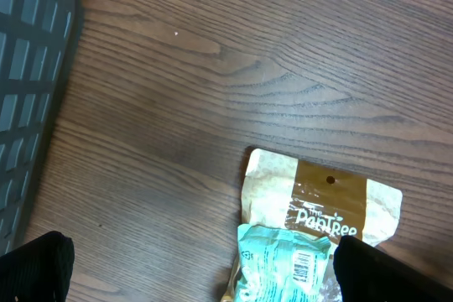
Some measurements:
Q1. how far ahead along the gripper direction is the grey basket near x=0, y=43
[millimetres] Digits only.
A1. 89

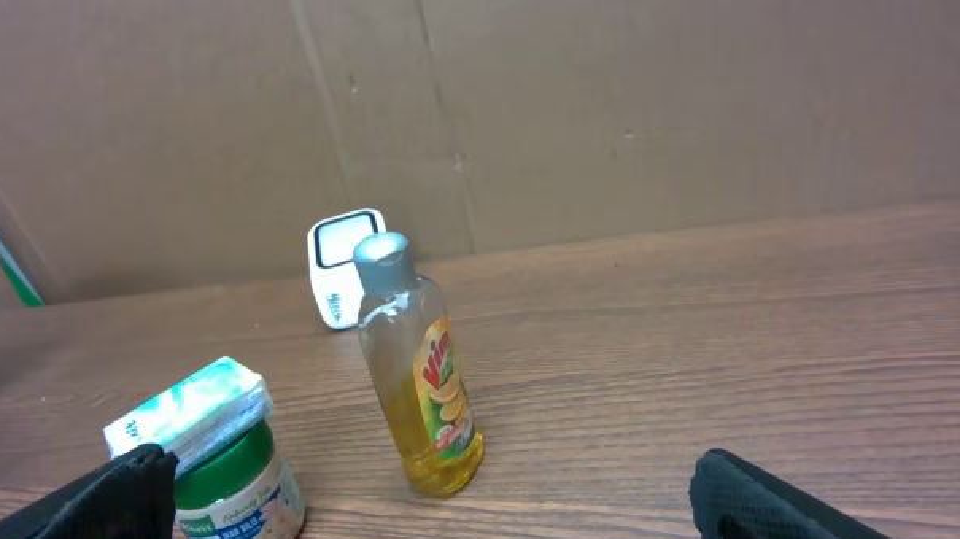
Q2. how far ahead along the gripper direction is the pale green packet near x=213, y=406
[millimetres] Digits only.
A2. 147

